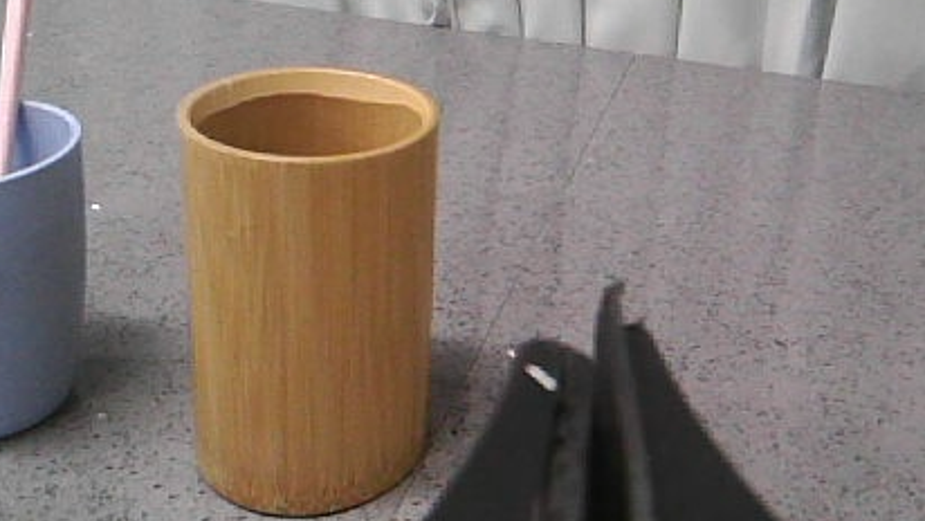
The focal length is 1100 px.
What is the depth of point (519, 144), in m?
0.664
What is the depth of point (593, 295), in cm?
51.1
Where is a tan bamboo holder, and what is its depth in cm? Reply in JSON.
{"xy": [308, 160], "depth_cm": 32.4}
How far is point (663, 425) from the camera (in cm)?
9.2
